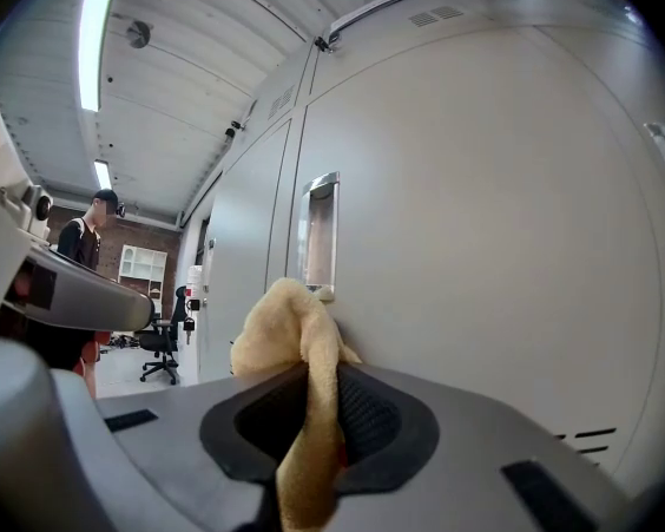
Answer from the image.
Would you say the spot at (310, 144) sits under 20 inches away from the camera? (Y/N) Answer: Y
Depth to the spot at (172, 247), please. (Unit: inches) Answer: 127.4 inches
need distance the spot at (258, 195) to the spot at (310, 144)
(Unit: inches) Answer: 3.8 inches
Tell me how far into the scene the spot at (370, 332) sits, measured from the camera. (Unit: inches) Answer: 4.0 inches
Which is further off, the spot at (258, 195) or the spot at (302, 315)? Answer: the spot at (258, 195)
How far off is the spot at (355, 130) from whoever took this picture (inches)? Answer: 5.3 inches
